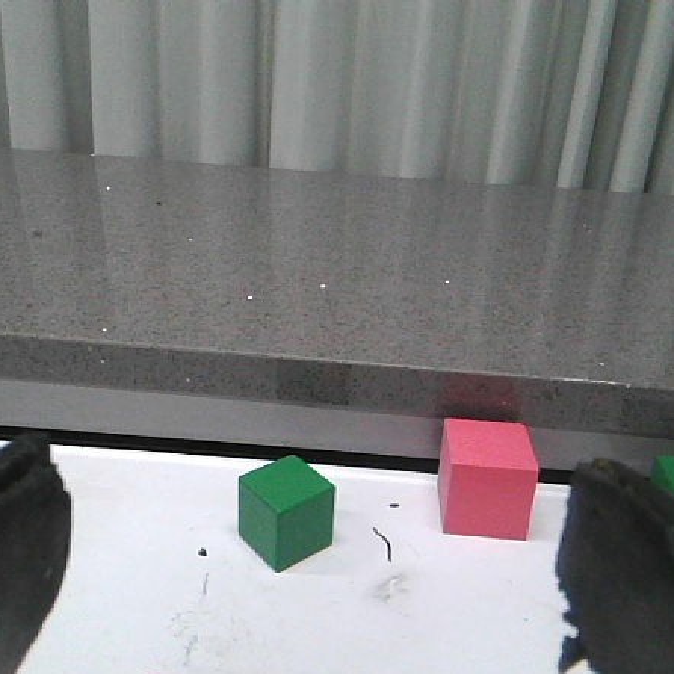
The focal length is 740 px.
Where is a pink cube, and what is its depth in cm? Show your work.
Location: (488, 461)
Opposite edges: (483, 536), (493, 421)
Size in pixels = √((493 - 483)² + (536 - 421)²) = 115 px
Physical size ≈ 8.2 cm
Distance from the camera = focal length · physical size / size in pixels = 740 · 8.2 / 115 = 52.8 cm
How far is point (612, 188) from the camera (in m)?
1.143
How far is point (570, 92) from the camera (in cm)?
109.1
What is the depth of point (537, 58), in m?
1.068
